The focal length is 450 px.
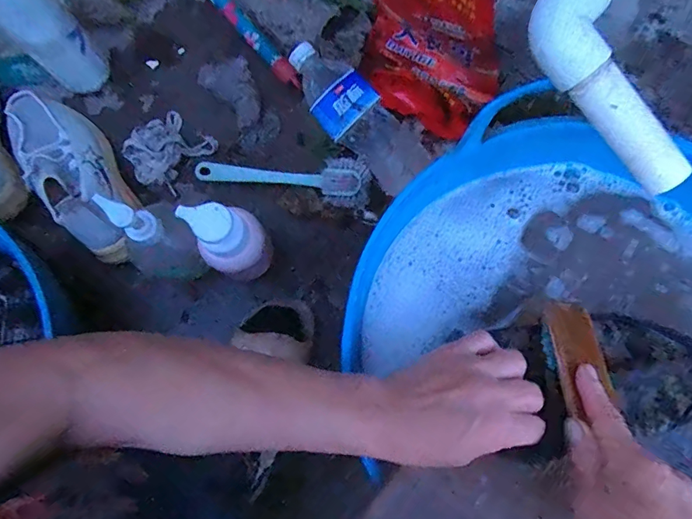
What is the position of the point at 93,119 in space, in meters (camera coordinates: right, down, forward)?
(-0.320, -0.178, 0.568)

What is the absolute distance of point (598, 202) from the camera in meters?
0.439

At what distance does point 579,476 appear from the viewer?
0.919 feet

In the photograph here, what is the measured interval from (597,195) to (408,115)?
0.780ft

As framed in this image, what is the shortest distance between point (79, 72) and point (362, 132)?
1.229 ft

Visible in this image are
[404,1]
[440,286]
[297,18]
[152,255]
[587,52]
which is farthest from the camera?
[297,18]

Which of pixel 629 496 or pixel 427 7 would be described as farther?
pixel 427 7

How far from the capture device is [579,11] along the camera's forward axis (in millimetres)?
229

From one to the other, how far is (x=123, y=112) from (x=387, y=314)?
1.463 ft

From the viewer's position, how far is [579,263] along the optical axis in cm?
42.2

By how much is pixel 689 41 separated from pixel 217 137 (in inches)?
19.20

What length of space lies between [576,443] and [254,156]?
1.541 ft

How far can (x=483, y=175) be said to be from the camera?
1.438 feet

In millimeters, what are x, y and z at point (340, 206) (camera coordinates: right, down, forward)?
(-7, -65, 545)

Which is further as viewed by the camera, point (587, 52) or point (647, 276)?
point (647, 276)

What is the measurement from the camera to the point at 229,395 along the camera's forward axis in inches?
9.67

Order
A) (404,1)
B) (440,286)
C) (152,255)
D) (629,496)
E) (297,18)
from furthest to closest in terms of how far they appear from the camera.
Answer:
1. (297,18)
2. (404,1)
3. (152,255)
4. (440,286)
5. (629,496)

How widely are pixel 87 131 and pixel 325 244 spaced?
32.7 cm

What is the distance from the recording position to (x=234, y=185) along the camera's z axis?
0.565 meters

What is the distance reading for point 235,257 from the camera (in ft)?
1.435

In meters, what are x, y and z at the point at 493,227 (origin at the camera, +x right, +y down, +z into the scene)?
(0.142, -0.031, 0.431)

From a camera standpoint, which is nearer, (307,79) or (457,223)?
(457,223)

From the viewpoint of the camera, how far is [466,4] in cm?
47.9
